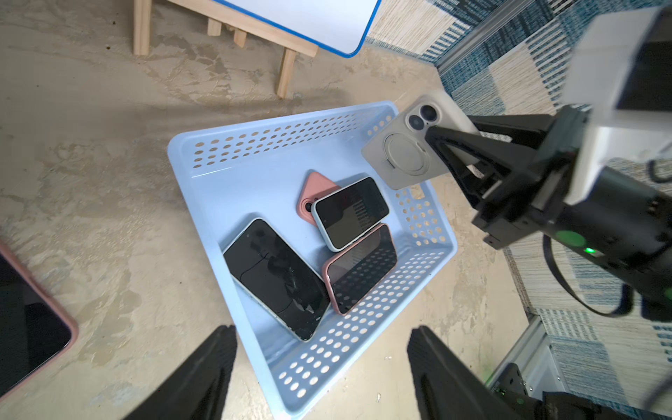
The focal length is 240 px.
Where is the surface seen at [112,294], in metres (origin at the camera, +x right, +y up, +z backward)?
(-0.197, -0.078, -0.217)

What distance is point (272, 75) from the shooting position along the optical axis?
374mm

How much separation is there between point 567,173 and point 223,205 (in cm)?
31.1

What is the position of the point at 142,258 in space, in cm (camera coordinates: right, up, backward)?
(-18.2, -5.1, -23.4)

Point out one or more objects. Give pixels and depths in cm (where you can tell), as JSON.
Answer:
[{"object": "beige phone", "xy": [407, 152], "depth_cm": 26.3}, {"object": "cracked black phone", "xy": [277, 277], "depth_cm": 28.6}, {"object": "storage box", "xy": [277, 130], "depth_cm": 27.8}, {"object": "pink-cased phone", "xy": [22, 312]}]

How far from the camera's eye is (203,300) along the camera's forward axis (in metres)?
0.250

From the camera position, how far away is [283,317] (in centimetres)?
27.6

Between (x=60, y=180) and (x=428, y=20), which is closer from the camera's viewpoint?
(x=60, y=180)

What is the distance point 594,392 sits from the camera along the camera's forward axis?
1.789ft

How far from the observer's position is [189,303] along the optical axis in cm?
24.3

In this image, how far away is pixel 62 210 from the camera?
0.699ft

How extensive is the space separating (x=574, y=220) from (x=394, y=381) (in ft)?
1.019

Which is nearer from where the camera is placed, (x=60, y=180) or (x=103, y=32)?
(x=60, y=180)

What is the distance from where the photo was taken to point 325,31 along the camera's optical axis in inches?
12.11

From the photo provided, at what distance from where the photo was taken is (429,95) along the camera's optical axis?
20.6cm

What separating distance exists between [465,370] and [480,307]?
0.541 metres

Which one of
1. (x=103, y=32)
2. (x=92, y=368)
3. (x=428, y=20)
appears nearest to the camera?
(x=92, y=368)

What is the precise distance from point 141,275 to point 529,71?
843 millimetres
